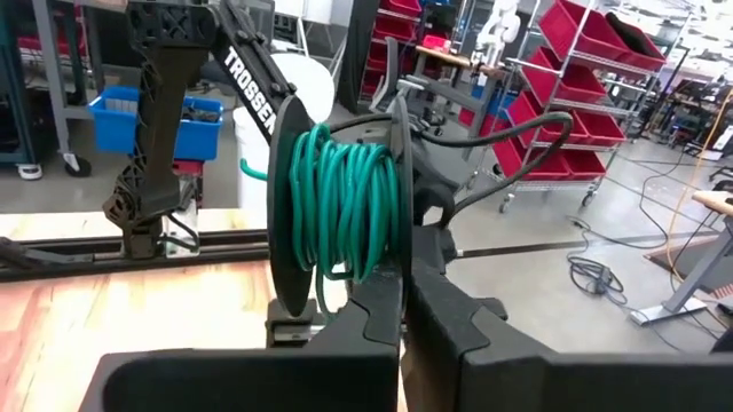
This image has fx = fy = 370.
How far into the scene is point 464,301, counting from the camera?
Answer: 0.08 metres
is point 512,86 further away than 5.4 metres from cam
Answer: No
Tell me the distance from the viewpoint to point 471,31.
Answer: 3.99 metres
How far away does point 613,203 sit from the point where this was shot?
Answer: 3.75 metres
